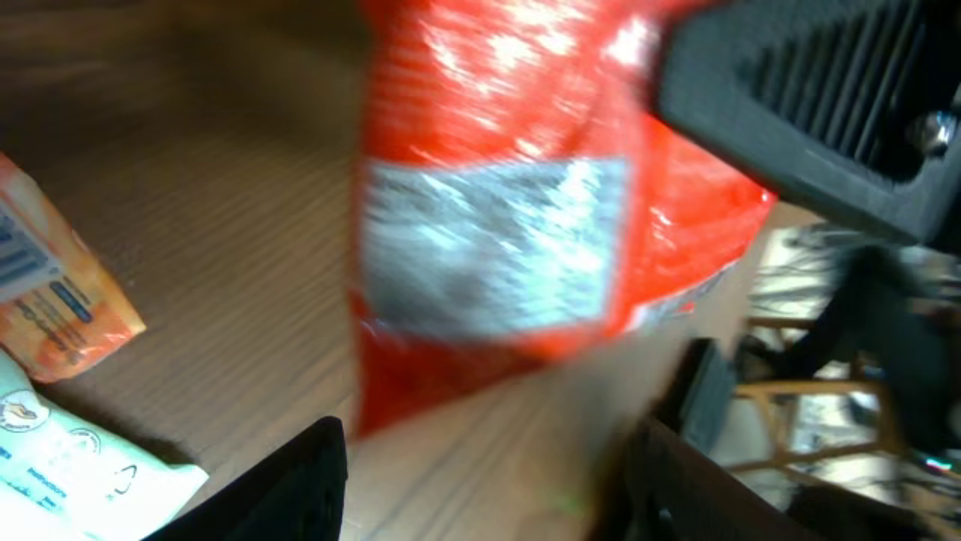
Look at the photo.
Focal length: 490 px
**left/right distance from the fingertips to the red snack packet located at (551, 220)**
It's 0.012 m to the right.

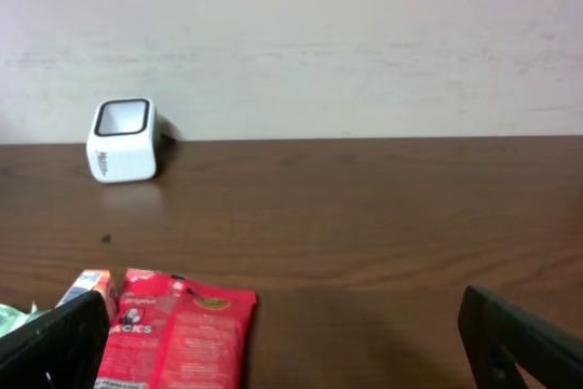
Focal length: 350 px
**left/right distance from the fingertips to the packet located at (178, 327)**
It's 0.069 m to the left.

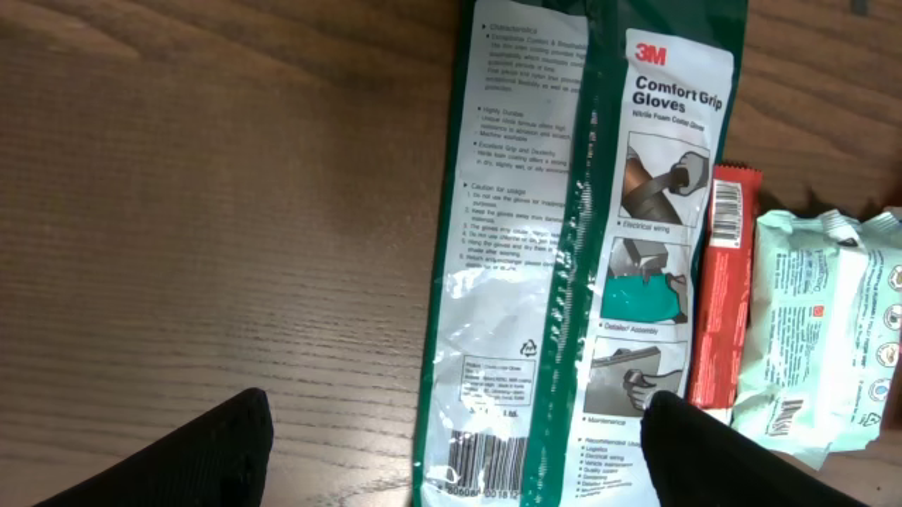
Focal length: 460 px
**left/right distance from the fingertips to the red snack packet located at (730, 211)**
It's 0.136 m to the right.

